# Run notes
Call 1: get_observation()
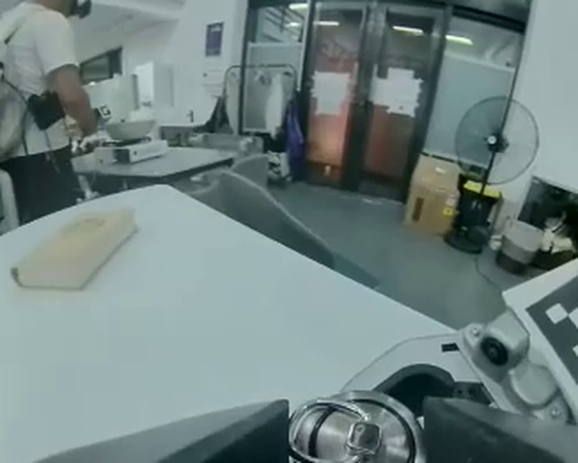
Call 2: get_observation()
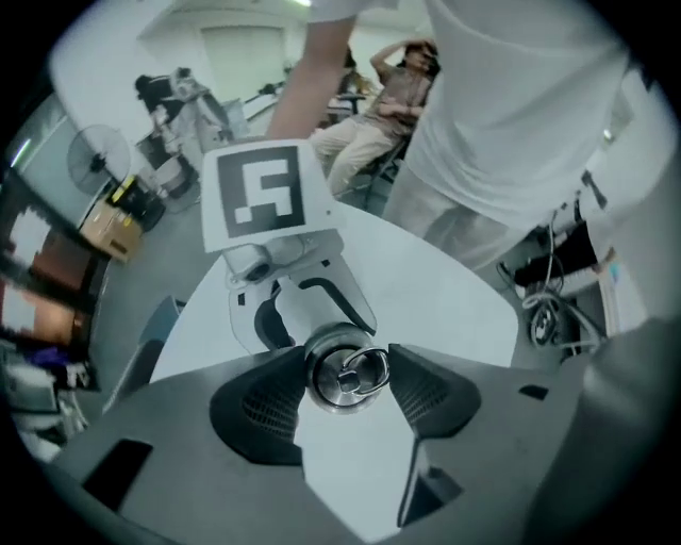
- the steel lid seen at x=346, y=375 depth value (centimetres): 8.3
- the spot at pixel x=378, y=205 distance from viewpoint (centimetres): 130.1
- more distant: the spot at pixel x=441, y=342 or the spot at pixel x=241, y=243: spot at pixel x=441, y=342
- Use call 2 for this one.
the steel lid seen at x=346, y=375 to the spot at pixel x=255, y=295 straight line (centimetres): 9.8
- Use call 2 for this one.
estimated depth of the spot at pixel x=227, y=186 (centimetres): 9.7
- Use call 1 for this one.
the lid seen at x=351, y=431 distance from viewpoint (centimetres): 7.2
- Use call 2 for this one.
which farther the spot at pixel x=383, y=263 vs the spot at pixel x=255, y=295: spot at pixel x=383, y=263
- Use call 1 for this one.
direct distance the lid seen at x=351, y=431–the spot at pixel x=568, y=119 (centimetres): 336.8
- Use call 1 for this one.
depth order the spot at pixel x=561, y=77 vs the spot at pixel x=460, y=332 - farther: spot at pixel x=561, y=77
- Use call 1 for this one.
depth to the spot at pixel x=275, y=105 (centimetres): 322.6
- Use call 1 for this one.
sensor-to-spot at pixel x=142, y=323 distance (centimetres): 31.1
